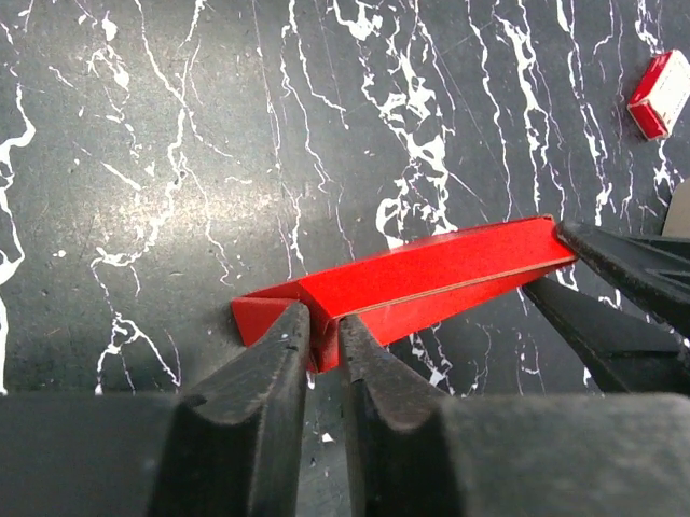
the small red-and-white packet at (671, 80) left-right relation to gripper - Right
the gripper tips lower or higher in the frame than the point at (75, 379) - Higher
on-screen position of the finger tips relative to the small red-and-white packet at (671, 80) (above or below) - Below
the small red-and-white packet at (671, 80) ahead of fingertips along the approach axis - 273 mm
